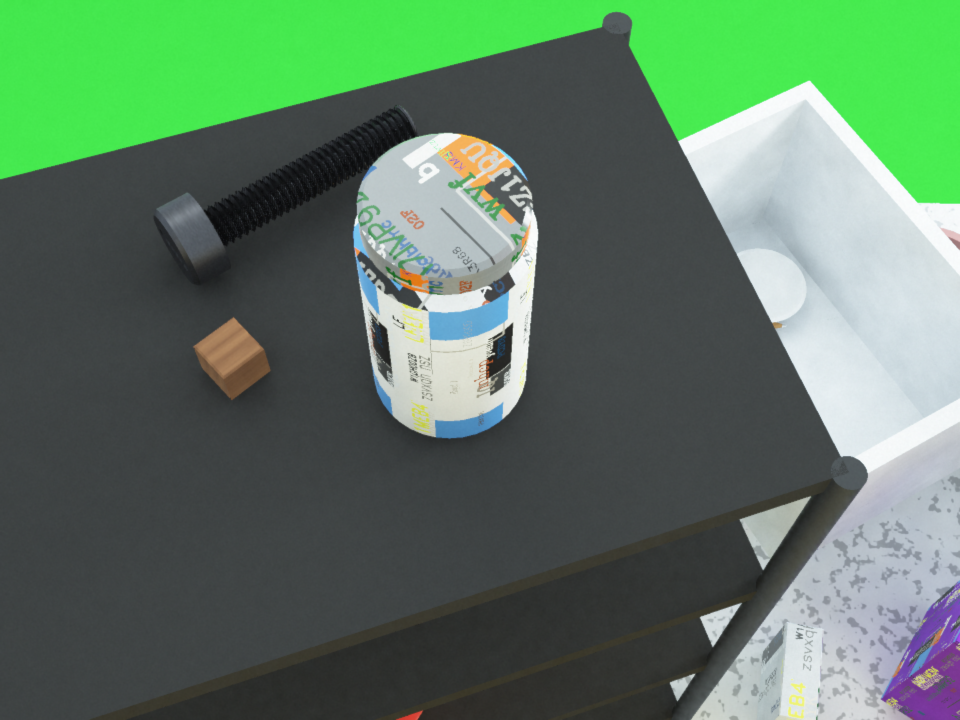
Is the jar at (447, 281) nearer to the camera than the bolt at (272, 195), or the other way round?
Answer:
jar
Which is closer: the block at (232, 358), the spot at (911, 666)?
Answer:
block at (232, 358)
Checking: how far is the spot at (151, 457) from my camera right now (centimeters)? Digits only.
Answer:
51.2
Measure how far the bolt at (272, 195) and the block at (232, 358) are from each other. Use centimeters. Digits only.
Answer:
8.1
